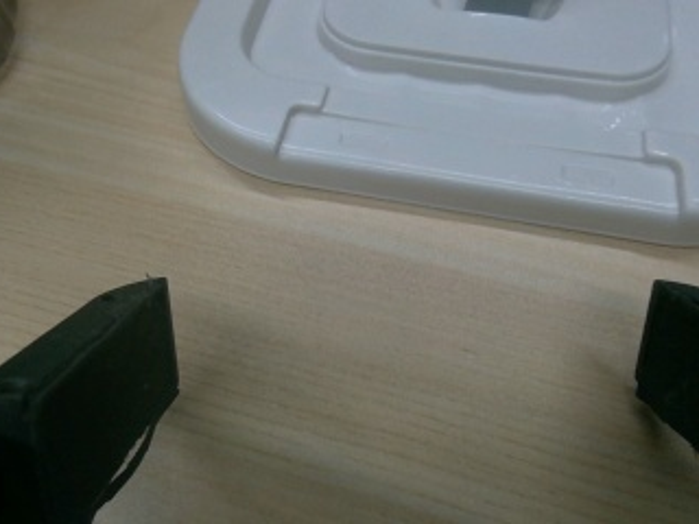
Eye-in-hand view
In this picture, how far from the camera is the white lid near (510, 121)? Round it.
Roughly 13 cm
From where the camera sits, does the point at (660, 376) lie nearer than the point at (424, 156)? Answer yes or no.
Yes
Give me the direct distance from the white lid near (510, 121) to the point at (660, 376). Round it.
Roughly 8 cm
